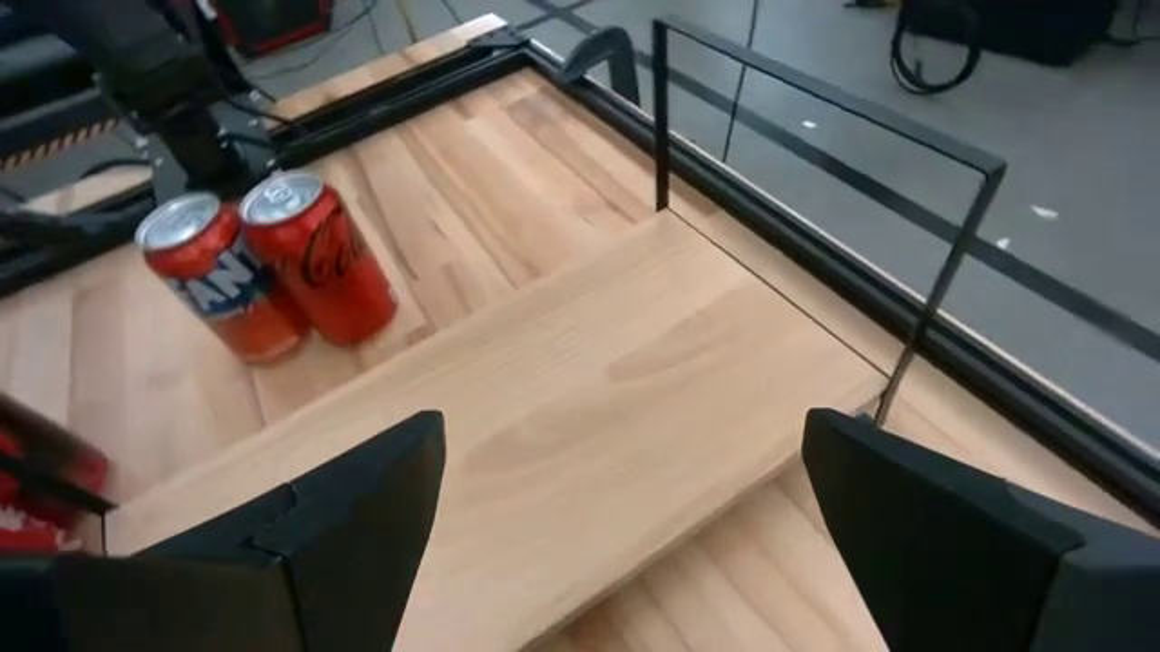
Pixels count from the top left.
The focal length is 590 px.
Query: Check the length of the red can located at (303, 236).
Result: 12.8 centimetres
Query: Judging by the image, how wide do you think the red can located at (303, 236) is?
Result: 6.0 centimetres
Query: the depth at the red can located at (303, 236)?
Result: 37.5 centimetres
